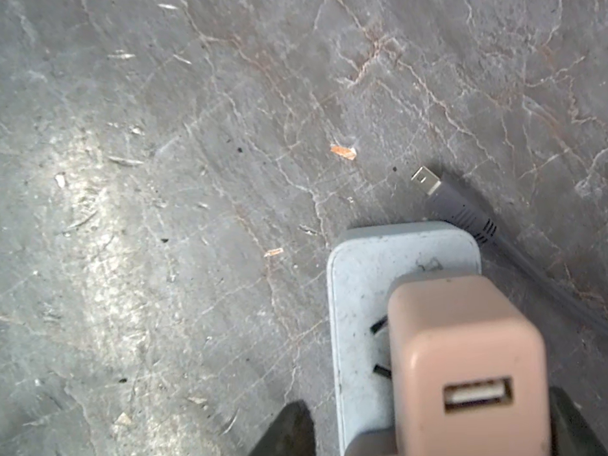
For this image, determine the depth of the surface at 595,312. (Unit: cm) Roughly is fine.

Approximately 14 centimeters

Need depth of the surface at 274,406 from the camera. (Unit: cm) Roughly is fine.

Approximately 16 centimeters

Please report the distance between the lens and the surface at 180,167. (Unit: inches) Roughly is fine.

Approximately 6 inches

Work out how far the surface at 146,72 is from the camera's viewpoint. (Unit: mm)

Approximately 153 millimeters

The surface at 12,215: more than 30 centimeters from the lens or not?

No

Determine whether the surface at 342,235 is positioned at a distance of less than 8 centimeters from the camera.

No

